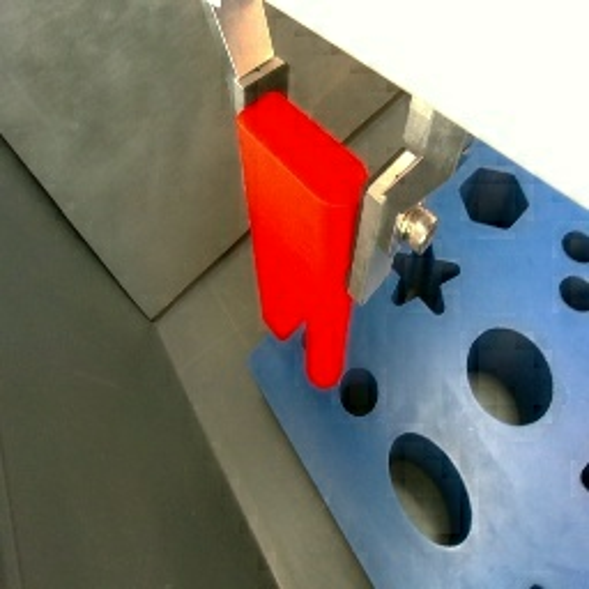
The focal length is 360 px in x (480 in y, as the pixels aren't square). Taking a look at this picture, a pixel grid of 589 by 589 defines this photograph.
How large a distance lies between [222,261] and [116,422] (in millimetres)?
156

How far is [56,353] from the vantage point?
0.188 meters

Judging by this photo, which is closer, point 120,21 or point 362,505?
point 362,505

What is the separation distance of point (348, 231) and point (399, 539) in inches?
4.92

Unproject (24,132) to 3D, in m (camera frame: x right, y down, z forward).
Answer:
(-0.196, -0.092, 0.266)

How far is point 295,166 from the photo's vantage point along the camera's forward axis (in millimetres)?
120

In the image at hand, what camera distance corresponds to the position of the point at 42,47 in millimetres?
264

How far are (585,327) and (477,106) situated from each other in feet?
0.617

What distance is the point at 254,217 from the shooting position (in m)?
0.153

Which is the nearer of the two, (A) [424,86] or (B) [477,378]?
(A) [424,86]

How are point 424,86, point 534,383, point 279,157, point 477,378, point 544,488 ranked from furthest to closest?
point 477,378, point 534,383, point 544,488, point 279,157, point 424,86

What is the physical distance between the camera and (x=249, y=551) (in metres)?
0.223

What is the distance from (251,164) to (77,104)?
216 millimetres

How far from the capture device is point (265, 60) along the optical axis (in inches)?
5.47

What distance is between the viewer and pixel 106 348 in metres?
0.232

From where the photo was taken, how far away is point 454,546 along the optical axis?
0.565 feet

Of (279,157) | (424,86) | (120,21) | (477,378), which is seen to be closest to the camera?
(424,86)

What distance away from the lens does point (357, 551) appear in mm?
177

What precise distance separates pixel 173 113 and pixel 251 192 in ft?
0.629

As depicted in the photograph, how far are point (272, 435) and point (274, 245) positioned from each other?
0.140 metres

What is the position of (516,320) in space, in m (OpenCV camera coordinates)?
(0.133, 0.011, 0.208)

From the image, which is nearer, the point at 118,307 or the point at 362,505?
the point at 362,505

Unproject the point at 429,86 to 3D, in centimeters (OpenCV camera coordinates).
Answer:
(3.0, -3.3, 7.5)
